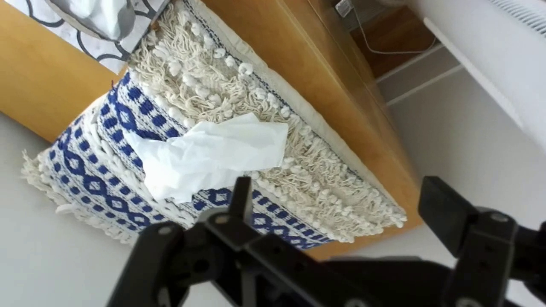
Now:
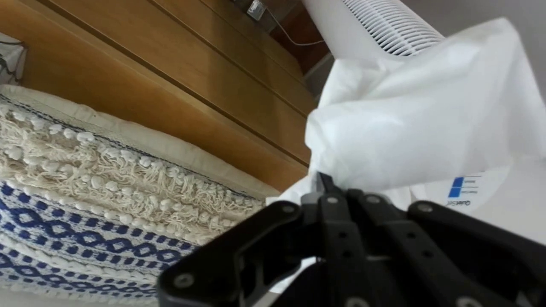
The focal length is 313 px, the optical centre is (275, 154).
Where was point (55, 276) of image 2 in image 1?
[141, 216]
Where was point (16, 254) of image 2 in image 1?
[116, 182]
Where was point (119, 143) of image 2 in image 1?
[267, 85]
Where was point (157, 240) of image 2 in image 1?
[258, 201]
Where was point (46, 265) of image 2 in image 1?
[141, 201]
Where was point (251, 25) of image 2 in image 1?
[335, 19]
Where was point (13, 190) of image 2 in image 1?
[150, 110]
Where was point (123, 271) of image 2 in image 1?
hidden
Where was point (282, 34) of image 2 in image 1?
[360, 37]
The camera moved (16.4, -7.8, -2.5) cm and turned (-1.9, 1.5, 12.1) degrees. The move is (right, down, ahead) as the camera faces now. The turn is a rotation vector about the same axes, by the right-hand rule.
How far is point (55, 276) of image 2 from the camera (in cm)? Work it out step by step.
Same point in image 1: (141, 216)
Lens distortion: small
Corrected for the turn = (141, 216) rotated by (1.9, -1.5, -12.1) degrees = (147, 234)
Shift in x = 147 - 55 = 92 px
Pixels from centre = 147 - 275 = -128 px
Depth = (focal length * move right - pixels from centre * move ahead) / shift = (313 * 16.4 - (-128) * (-2.5)) / 92 = (5133.2 - 320) / 92 = 4813.2 / 92 = 52.3 cm
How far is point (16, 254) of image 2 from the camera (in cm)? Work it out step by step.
Same point in image 1: (116, 182)
Lens distortion: small
Corrected for the turn = (116, 182) rotated by (1.9, -1.5, -12.1) degrees = (115, 206)
Shift in x = 115 - 16 = 99 px
Pixels from centre = 115 - 275 = -160 px
Depth = (focal length * move right - pixels from centre * move ahead) / shift = (313 * 16.4 - (-160) * (-2.5)) / 99 = (5133.2 - 400) / 99 = 4733.2 / 99 = 47.8 cm
